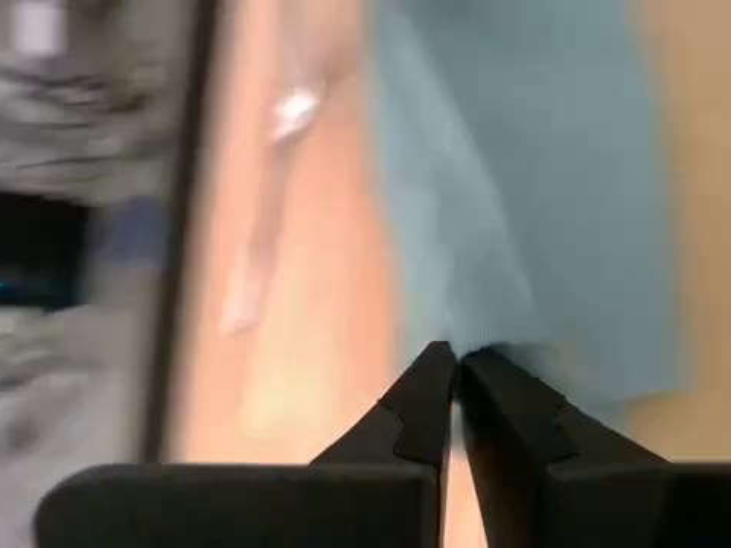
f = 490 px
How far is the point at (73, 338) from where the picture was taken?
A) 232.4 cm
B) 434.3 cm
A
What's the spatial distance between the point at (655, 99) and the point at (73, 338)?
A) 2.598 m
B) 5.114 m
A
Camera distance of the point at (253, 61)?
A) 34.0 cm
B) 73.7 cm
A
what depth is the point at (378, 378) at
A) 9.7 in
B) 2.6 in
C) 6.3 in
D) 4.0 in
A
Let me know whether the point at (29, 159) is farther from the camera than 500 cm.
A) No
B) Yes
A
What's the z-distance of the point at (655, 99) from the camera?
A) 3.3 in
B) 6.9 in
B
